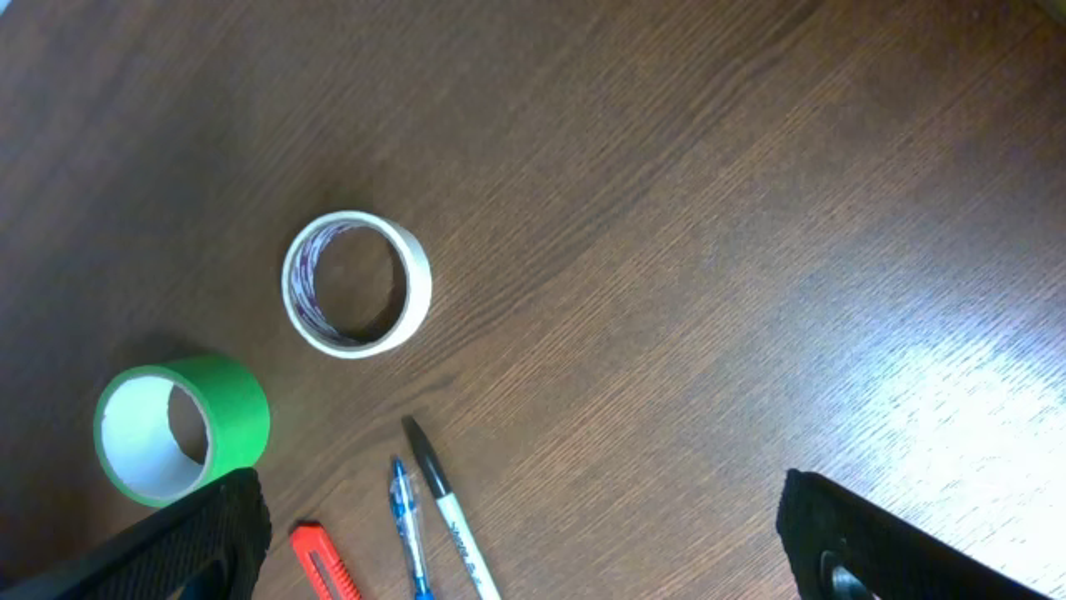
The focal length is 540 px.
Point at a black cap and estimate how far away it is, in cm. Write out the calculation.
Position in the image: (427, 460)
Opposite edges: (406, 416), (444, 496)
Span in pixels = √((444 - 406)² + (496 - 416)²) = 89 px
Physical span ≈ 5.6 cm
Depth = focal length · physical span / span in pixels = 540 · 5.6 / 89 = 34.0 cm
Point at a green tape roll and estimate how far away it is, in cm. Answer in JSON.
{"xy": [150, 469], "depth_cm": 35.6}
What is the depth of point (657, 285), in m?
0.32
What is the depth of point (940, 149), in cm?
29.2
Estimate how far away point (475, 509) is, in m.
0.35
